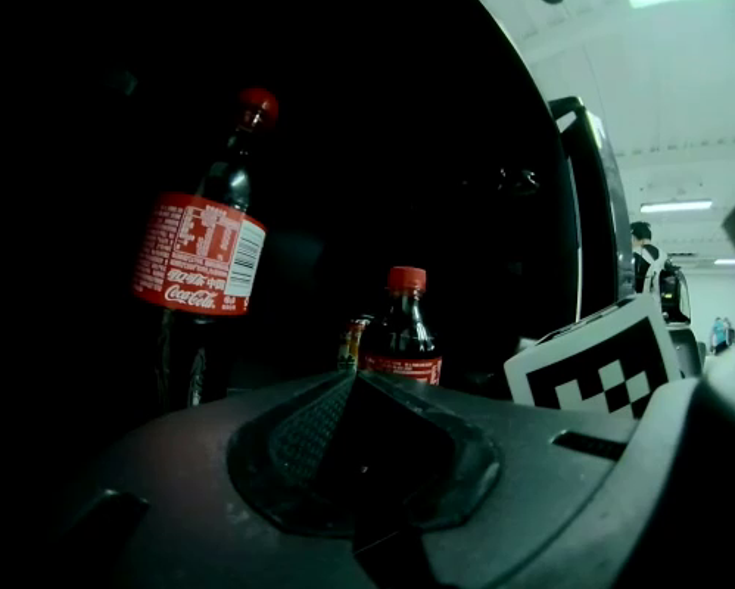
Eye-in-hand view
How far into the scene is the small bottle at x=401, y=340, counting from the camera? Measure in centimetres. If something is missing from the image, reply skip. about 15.1cm
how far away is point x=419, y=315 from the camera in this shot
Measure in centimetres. about 16.2cm
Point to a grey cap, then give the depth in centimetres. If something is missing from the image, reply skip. skip
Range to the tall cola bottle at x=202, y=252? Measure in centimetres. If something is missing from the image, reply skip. about 7.7cm
